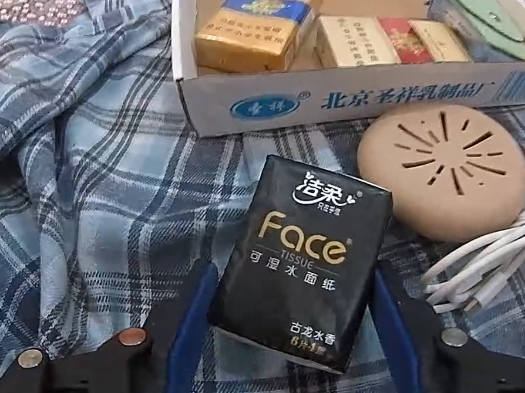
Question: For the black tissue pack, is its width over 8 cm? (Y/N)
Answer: N

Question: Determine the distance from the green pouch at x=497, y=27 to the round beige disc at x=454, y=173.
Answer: ~12.4 cm

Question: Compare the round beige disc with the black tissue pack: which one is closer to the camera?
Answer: the black tissue pack

